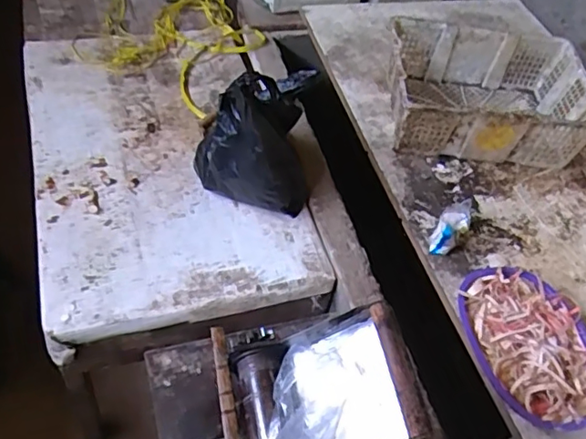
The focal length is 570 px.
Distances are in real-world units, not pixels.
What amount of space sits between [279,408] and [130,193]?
670mm

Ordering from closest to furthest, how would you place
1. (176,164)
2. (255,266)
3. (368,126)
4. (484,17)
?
(255,266) < (176,164) < (368,126) < (484,17)

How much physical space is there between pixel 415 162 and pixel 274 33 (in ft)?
2.07

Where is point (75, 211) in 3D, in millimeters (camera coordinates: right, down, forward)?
(-427, -15, 1120)

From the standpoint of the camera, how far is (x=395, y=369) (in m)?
0.64

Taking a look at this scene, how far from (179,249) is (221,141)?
0.22m

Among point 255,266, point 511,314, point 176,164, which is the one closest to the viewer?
point 511,314

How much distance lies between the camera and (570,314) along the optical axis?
3.271 feet

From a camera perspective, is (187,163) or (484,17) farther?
(484,17)

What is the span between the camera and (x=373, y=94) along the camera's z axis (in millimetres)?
1432

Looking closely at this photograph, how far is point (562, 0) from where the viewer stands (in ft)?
5.55

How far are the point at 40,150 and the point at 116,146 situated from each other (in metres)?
0.15

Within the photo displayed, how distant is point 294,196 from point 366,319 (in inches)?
19.84

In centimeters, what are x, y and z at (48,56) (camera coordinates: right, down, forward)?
(-59.2, -39.6, 138.5)

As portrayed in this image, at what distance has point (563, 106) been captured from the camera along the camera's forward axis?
4.582 feet

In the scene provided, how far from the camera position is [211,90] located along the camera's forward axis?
56.29 inches

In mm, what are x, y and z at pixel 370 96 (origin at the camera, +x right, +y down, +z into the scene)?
(196, -311, 1432)

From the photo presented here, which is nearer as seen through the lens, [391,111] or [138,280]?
[138,280]

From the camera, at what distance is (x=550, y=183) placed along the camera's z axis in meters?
1.32

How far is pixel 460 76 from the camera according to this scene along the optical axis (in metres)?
1.51

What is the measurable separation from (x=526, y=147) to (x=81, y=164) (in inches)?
38.94

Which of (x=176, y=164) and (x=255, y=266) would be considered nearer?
(x=255, y=266)

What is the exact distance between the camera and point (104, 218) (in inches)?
44.09
